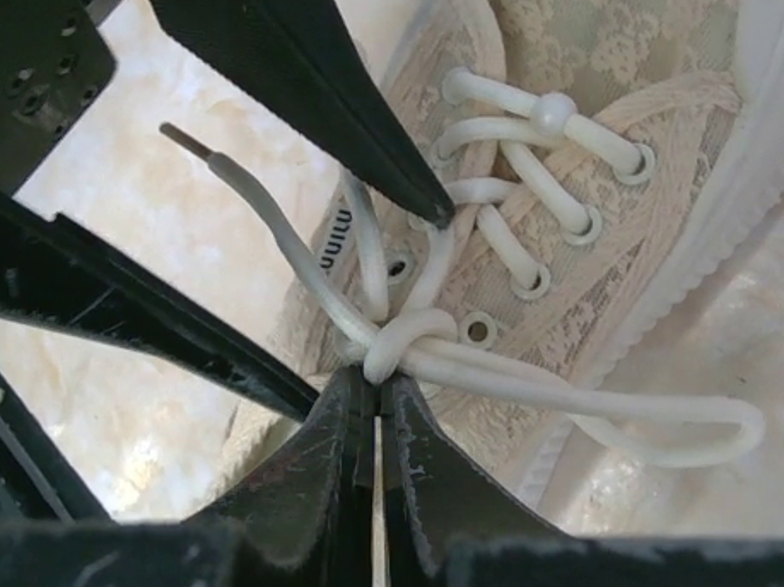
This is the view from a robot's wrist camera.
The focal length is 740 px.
<question>If this photo were turned upside down, would the knot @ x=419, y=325 show up to the left or right of the shoe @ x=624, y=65? Return JSON.</question>
<answer>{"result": "right"}</answer>
<question>If the knot is dragged toward the shoe, which side of the knot trails, left or right? Return JSON.</question>
<answer>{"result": "left"}</answer>
